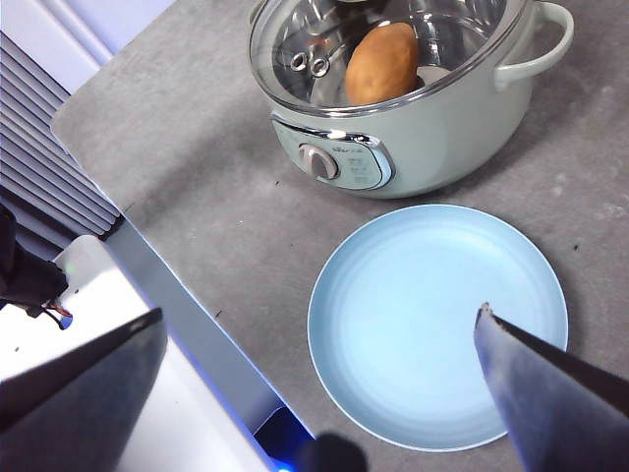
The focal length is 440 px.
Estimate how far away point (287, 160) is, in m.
0.51
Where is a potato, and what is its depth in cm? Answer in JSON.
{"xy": [382, 64], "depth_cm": 38.6}
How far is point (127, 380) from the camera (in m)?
0.11
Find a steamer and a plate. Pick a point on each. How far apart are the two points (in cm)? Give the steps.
Steamer: pixel (413, 109), depth ~ 32.2 cm
Plate: pixel (437, 325), depth ~ 36.3 cm
Offset across the image ~ 16.8 cm
Depth offset = 36.3 - 32.2 = 4.1 cm
Total distance = sqrt(offset across the image**2 + depth offset**2) = sqrt(16.8**2 + 4.1**2) = 17.3 cm
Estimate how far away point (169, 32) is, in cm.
74.0
